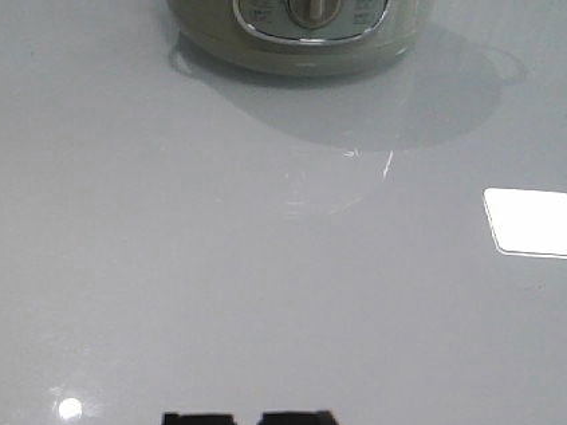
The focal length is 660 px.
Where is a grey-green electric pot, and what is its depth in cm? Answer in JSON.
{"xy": [286, 26], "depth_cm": 51.5}
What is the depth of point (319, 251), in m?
0.430
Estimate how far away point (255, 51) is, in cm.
54.4
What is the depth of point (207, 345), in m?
0.376
